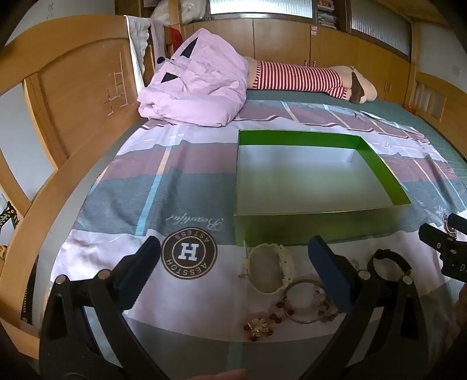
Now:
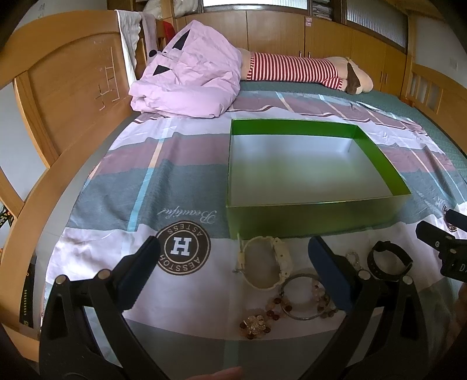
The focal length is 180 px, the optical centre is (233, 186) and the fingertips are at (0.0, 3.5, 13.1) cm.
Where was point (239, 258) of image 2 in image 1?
[245, 264]
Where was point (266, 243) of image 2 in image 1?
[271, 250]
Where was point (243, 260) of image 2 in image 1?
[248, 265]
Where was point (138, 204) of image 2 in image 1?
[147, 210]
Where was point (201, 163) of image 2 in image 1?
[209, 172]
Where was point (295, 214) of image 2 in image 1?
[299, 223]
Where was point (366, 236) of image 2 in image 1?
[366, 244]
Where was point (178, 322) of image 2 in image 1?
[183, 324]
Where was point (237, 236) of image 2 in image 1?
[243, 242]
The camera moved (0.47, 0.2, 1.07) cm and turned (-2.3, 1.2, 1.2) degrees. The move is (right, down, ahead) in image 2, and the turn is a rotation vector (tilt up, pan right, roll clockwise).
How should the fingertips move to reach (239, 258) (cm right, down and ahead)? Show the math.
Same point in image 1: (245, 264)
Lens distortion: small
Without the rotation = (245, 264) rotated by (2.3, -1.2, -1.2) degrees = (243, 255)
Disparity in x = 243 - 239 = 4 px, too small to triangulate
Estimated depth ≈ 19.8 cm
Right of the camera ≈ 0.7 cm
Down from the camera ≈ 8.5 cm
From the fingertips = (right, down, depth) - fingertips = (0.7, 8.5, 19.8) - (0.0, 3.5, 13.1) = (0.7, 5.0, 6.7) cm
Between the fingers? no
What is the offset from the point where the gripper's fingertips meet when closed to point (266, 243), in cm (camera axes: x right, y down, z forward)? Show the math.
Same point in image 1: (271, 250)
Lens distortion: small
Without the rotation = (271, 250) rotated by (2.3, -1.2, -1.2) degrees = (268, 241)
Disparity in x = 268 - 266 = 2 px, too small to triangulate
Estimated depth ≈ 22.4 cm
Right of the camera ≈ 4.3 cm
Down from the camera ≈ 7.5 cm
From the fingertips = (right, down, depth) - fingertips = (4.3, 7.5, 22.4) - (0.0, 3.5, 13.1) = (4.3, 4.0, 9.3) cm
Between the fingers? no
